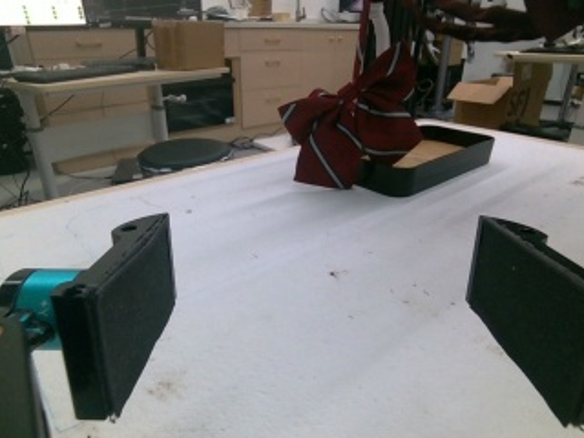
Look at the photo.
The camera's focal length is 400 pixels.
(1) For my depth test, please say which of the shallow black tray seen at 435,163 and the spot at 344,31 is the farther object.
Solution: The spot at 344,31
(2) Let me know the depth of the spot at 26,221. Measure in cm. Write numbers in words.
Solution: Thirty-three centimetres
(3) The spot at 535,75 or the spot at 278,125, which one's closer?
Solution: The spot at 535,75
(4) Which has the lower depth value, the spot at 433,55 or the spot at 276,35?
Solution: The spot at 276,35
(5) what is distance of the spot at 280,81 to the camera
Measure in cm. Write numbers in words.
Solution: Three hundred one centimetres
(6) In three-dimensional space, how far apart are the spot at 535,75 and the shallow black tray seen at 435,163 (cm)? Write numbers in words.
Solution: Two hundred twenty-nine centimetres
